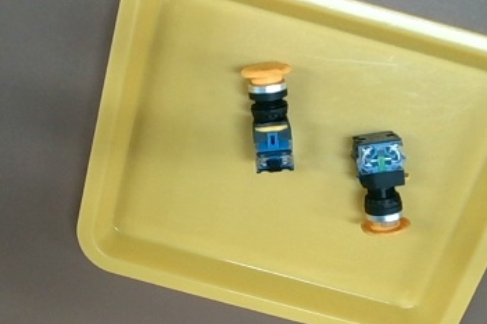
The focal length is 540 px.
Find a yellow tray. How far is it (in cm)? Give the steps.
Location: (181, 215)
Edge pixels: (272, 313), (356, 1)
Size in the image = √((356 - 272)² + (313 - 1)²) = 323 px
True size ≈ 26.0 cm
Distance = focal length · true size / size in the image = 540 · 26.0 / 323 = 43.5 cm
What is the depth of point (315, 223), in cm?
46.1
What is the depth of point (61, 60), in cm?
43.4
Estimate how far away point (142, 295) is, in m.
0.497
